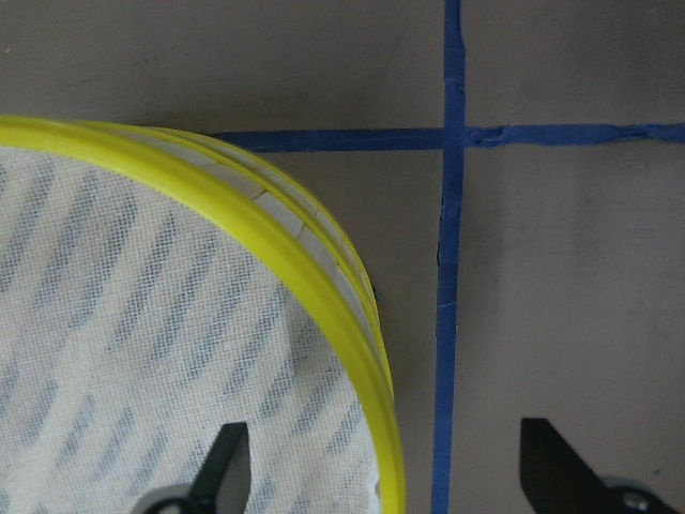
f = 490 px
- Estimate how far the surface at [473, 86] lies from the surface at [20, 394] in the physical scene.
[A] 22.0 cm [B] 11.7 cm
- [A]
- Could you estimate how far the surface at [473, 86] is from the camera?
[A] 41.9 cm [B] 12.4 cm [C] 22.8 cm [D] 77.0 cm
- [C]
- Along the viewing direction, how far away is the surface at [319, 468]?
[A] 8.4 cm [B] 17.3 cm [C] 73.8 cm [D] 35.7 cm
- [B]
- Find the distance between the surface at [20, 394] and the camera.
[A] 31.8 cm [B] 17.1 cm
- [B]
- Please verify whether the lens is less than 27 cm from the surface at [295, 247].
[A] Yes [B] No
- [A]
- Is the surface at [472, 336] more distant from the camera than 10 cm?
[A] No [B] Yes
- [B]
